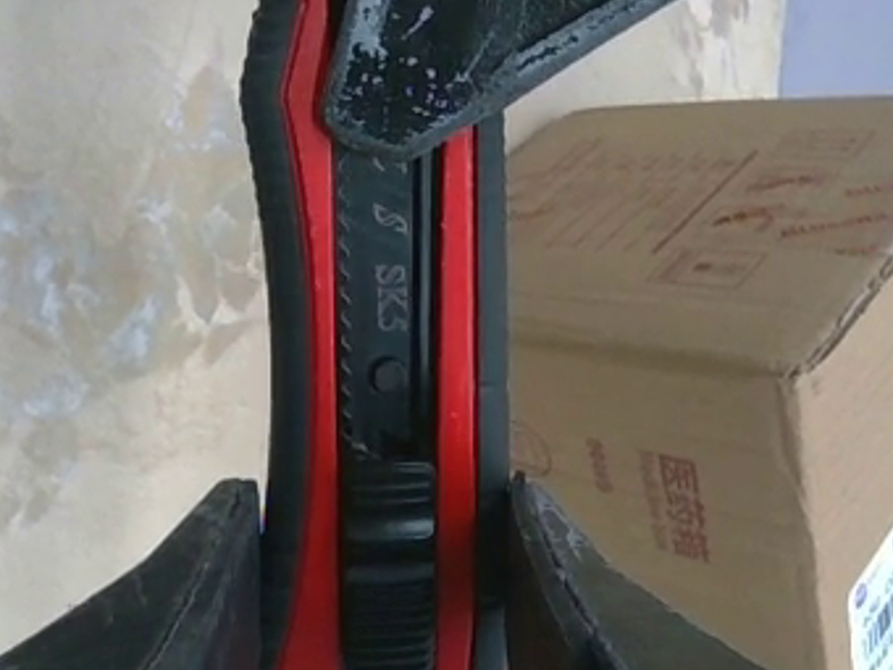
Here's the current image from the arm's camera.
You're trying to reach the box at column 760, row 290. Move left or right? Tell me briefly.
My answer: right.
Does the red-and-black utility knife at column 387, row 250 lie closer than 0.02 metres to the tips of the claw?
no
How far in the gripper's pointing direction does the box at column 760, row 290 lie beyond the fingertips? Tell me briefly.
Around 0.124 metres forward.
